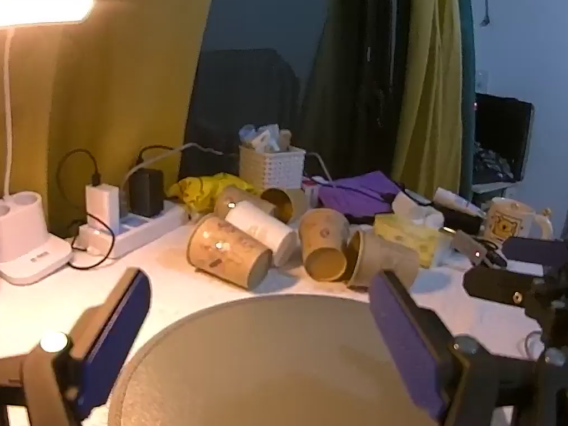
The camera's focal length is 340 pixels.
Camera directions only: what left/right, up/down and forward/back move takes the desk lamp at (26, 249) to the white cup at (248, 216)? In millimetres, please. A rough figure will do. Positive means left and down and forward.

(-273, -38, 102)

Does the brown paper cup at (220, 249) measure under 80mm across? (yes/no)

Yes.

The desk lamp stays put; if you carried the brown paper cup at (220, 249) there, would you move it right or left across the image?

left

